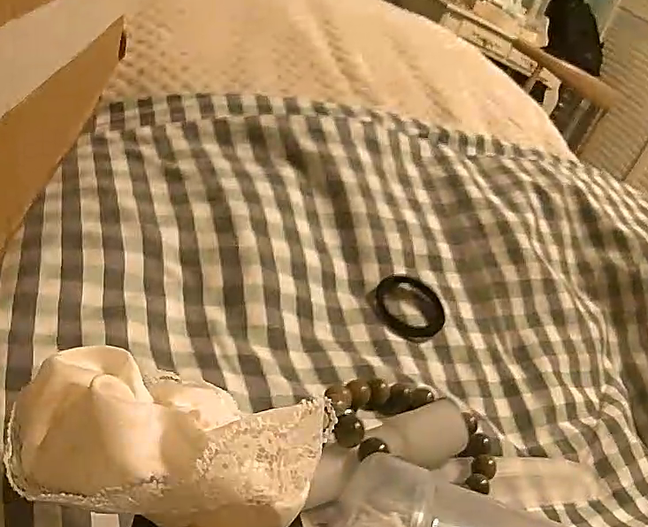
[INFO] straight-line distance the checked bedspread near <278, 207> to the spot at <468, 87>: 0.35 meters
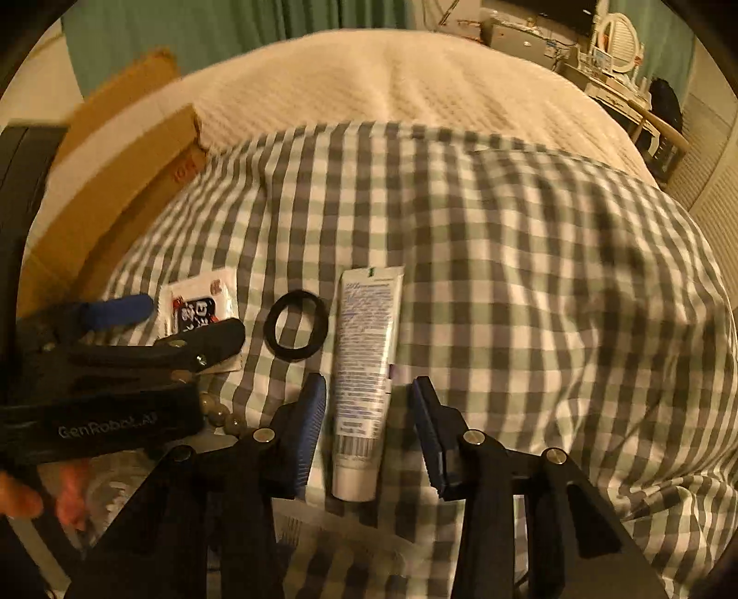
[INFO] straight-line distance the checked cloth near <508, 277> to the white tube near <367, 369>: 0.08 meters
